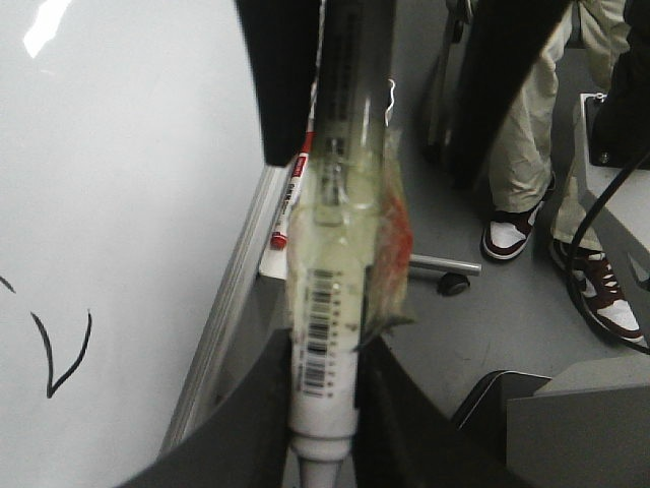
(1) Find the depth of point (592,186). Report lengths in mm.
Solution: 421 millimetres.
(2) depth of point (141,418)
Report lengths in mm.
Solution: Estimated at 250 millimetres.
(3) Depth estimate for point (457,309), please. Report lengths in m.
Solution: It's about 1.159 metres away.
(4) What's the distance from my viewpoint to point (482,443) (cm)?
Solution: Approximately 88.0 centimetres.
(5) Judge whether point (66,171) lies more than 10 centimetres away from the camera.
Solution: yes
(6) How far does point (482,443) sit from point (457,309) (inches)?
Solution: I get 13.2 inches.
